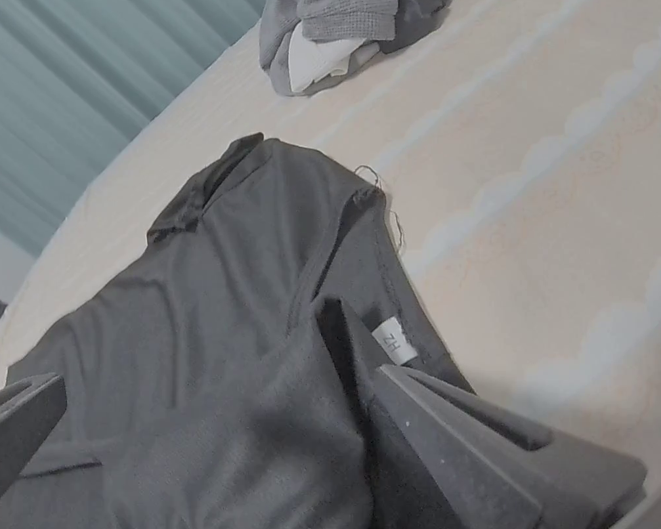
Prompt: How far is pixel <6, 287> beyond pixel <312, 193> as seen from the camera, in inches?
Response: 58.6 inches

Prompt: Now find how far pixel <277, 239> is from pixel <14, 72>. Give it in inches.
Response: 78.5 inches

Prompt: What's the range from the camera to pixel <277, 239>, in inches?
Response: 8.6 inches

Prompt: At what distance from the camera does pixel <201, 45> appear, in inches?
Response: 49.2 inches

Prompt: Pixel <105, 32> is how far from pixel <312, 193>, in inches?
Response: 64.5 inches

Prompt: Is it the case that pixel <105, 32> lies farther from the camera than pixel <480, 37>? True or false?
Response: True

